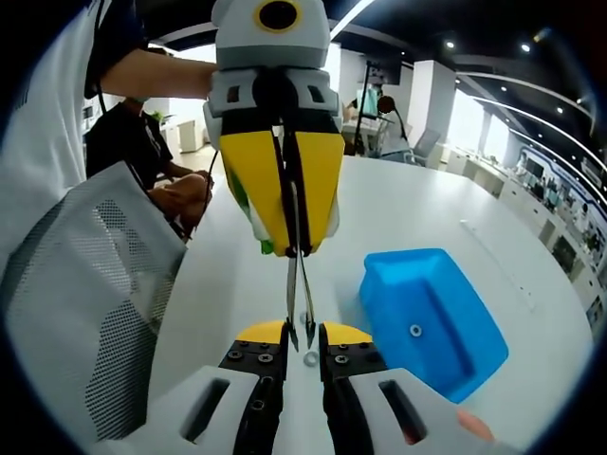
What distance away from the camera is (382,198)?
17.07 inches

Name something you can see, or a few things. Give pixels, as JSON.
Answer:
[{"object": "tweezers", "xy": [291, 295]}]

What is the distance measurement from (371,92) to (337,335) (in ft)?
6.49

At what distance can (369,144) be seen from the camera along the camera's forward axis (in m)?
2.07

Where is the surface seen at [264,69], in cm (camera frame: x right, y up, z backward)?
(-2.9, 11.2, -10.2)

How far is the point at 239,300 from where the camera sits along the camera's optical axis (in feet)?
0.65

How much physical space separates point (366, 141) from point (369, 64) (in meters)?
0.93

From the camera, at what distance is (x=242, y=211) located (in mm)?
340

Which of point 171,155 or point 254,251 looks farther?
point 171,155

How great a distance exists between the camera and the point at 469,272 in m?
0.25

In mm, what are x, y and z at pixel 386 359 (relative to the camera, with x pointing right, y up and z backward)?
(74, -118, -147)

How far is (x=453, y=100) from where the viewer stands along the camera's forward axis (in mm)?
2607

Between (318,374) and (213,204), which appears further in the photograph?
(213,204)

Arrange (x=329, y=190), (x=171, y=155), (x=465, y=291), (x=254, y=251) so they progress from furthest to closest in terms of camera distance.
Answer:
(x=171, y=155), (x=254, y=251), (x=465, y=291), (x=329, y=190)

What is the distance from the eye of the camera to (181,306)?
178 mm

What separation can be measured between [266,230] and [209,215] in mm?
308

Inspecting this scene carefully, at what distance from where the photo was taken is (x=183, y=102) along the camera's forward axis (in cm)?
292.7

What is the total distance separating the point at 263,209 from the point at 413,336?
0.657 ft
